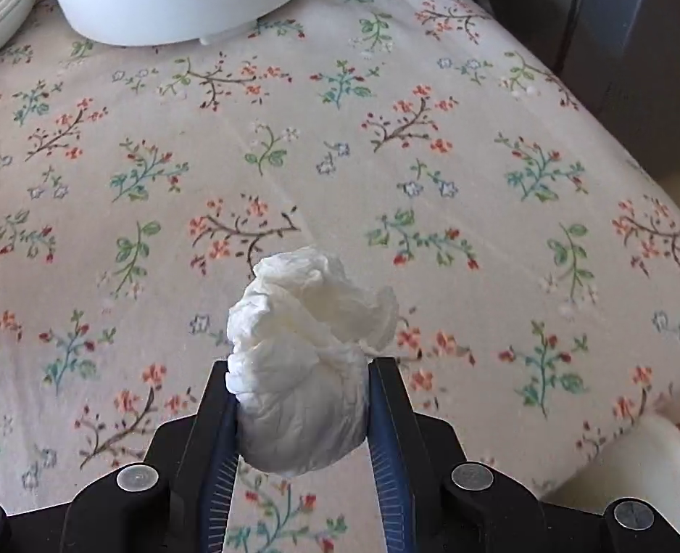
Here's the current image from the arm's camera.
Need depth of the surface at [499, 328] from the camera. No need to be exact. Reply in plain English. The surface at [499, 328] has a depth from the camera of 0.22 m.
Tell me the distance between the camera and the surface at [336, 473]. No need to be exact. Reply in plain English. Seen from the camera, the surface at [336, 473] lies at a depth of 0.19 m.
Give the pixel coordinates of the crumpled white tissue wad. [304, 364]
